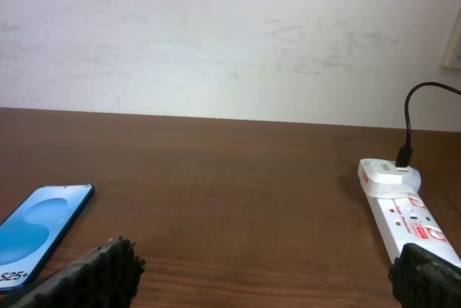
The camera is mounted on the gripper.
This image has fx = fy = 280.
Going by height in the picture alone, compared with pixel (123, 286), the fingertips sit higher.
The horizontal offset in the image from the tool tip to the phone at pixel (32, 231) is 26.3cm to the left.
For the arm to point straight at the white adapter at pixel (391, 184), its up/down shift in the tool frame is 10.7cm down.
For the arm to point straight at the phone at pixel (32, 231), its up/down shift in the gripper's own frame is 13.5cm down.
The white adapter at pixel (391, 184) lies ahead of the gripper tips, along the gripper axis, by 22.7cm.
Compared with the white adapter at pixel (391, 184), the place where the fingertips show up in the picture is lower.
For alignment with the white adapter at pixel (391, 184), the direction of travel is right.
